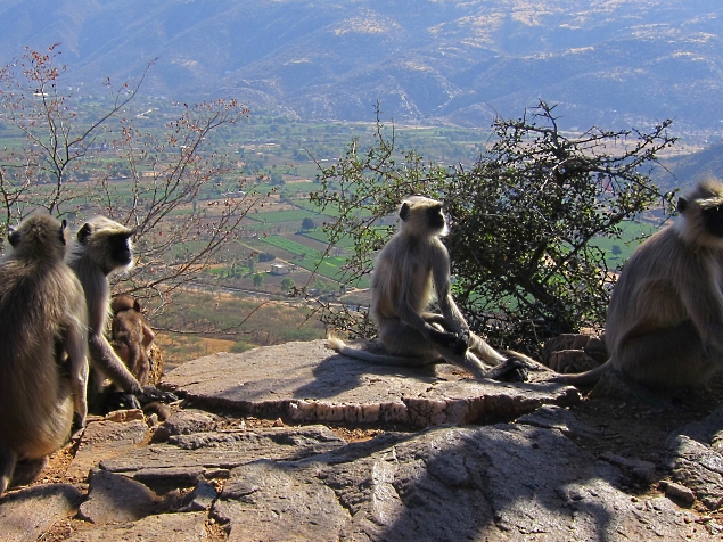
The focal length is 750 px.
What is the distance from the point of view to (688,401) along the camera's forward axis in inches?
183

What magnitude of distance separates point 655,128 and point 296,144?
68.5 ft

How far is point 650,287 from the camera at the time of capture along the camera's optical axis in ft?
15.3

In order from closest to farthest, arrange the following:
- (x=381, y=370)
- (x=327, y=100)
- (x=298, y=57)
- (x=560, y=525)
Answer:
1. (x=560, y=525)
2. (x=381, y=370)
3. (x=327, y=100)
4. (x=298, y=57)

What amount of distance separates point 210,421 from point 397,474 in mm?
1538

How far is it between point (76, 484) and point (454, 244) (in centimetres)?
444

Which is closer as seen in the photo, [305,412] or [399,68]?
[305,412]

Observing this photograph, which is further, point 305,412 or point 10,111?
point 10,111

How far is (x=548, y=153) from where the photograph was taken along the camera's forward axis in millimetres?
7196

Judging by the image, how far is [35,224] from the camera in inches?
156

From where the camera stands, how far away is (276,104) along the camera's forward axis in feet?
165

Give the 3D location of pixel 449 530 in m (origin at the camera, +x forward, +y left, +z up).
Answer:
(2.91, -0.34, -1.00)

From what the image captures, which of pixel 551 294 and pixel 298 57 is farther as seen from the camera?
pixel 298 57

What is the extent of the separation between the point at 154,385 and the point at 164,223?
584 cm

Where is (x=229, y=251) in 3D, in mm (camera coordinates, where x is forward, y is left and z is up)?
(10893, 1915, 289)

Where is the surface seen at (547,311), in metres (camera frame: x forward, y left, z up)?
(7.04, -1.73, -0.38)

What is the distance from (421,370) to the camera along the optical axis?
5.61m

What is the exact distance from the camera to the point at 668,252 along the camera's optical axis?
460 centimetres

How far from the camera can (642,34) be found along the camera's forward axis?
188ft

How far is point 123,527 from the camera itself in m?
2.99

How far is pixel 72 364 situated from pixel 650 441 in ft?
10.3

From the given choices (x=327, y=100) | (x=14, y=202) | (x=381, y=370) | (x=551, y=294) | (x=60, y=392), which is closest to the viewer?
(x=60, y=392)

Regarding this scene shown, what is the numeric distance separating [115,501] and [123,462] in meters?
0.47
